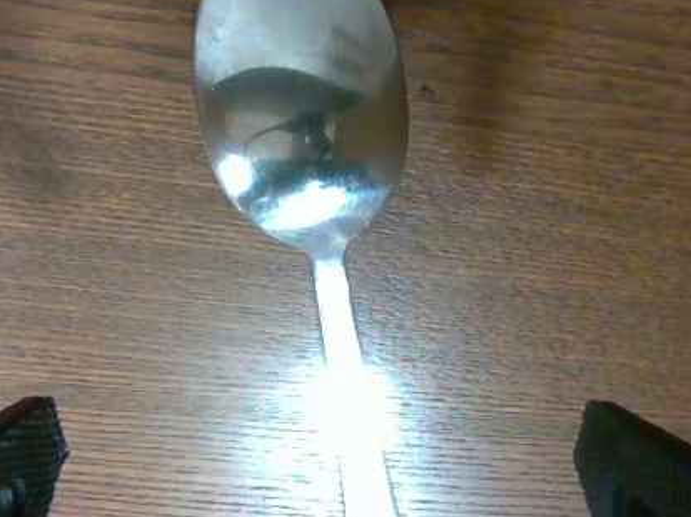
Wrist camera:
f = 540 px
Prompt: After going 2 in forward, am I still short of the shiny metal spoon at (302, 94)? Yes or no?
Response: No.

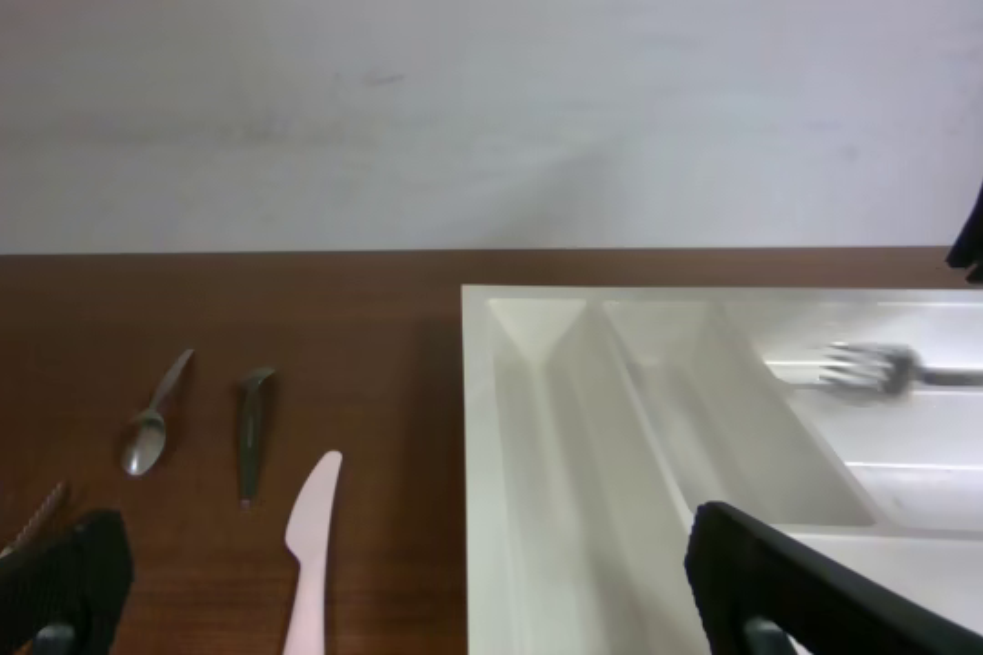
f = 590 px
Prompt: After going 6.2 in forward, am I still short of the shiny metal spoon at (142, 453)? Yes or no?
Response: Yes.

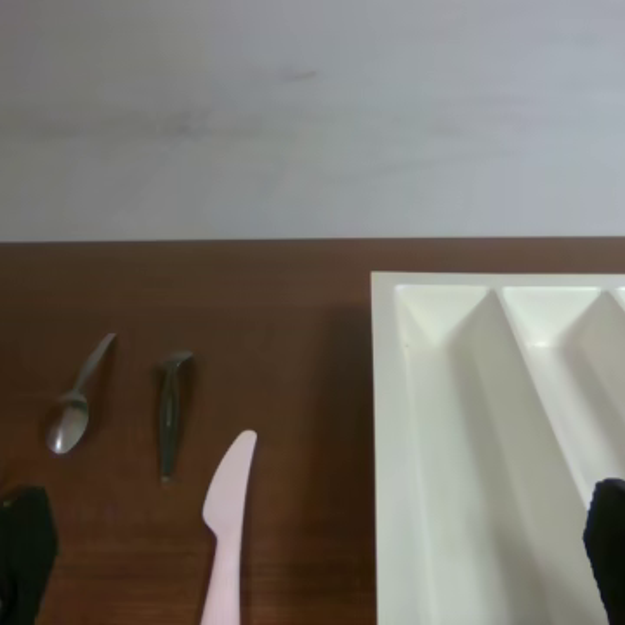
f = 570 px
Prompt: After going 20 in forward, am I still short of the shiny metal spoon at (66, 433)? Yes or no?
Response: No.

